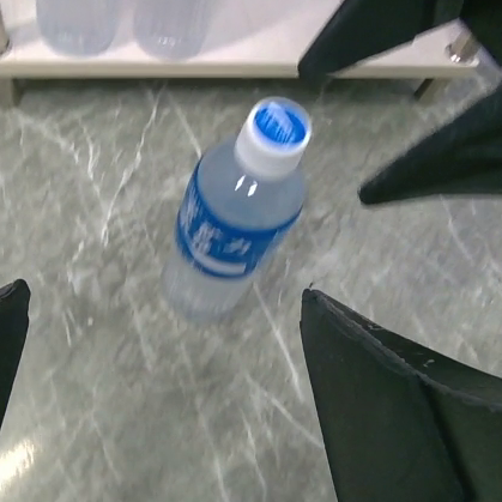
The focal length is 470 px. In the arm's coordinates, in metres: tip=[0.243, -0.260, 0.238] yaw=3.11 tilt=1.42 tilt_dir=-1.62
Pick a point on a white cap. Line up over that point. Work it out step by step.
White cap: pixel (276, 133)
Spot straight below the gripper: (128, 420)
Error right in the picture ≈ 0.047 m
Error up in the picture ≈ 0.086 m
Picture right, in the arm's axes = (cos(yaw), sin(yaw)) = (cos(3.11), sin(3.11)) = (-1.000, 0.032)
Picture up, in the arm's axes = (-sin(yaw), cos(yaw)) = (-0.032, -1.000)
Move = error right × picture right + error up × picture up = 0.047 × (-1.000, 0.032) + 0.086 × (-0.032, -1.000) = (-0.050, -0.084) m
New position = tip + move = (0.243, -0.260) + (-0.050, -0.084) = (0.193, -0.344) m
Length of the move = √((-0.050)² + (-0.084)²) = 0.098 m
Lined up to begin with (within 0.02 m)? 0.098 ≥ 0.02, so no
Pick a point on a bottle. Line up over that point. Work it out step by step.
Bottle: pixel (247, 189)
Spot straight below the gripper: (128, 420)
Error right in the picture ≈ 0.042 m
Error up in the picture ≈ 0.075 m
Picture right, in the arm's axes = (cos(yaw), sin(yaw)) = (cos(3.11), sin(3.11)) = (-1.000, 0.032)
Picture up, in the arm's axes = (-sin(yaw), cos(yaw)) = (-0.032, -1.000)
Move = error right × picture right + error up × picture up = 0.042 × (-1.000, 0.032) + 0.075 × (-0.032, -1.000) = (-0.044, -0.074) m
New position = tip + move = (0.243, -0.260) + (-0.044, -0.074) = (0.199, -0.334) m
Length of the move = √((-0.044)² + (-0.074)²) = 0.086 m
Lined up to begin with (within 0.02 m)? 0.086 ≥ 0.02, so no
